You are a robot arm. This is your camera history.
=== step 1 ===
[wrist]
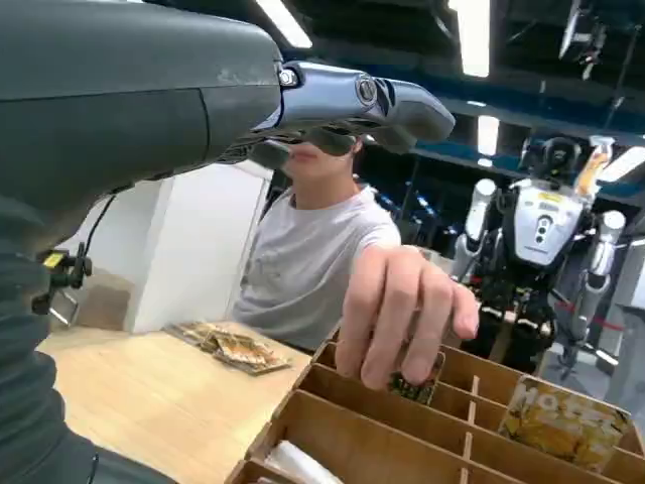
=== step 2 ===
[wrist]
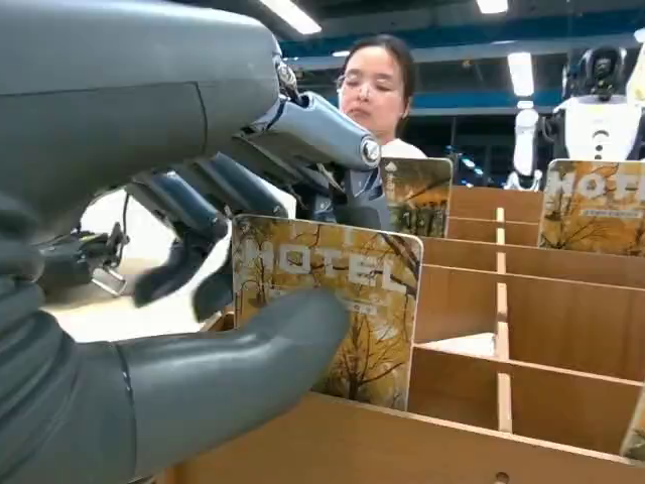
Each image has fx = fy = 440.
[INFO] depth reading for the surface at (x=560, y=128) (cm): 201.6
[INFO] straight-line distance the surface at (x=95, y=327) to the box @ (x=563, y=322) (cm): 39.6
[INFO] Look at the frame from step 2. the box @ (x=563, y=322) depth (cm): 18.2
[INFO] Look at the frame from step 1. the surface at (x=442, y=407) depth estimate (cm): 27.2
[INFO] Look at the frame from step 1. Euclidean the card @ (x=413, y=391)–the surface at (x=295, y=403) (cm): 7.0
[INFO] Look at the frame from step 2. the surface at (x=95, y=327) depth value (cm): 41.6
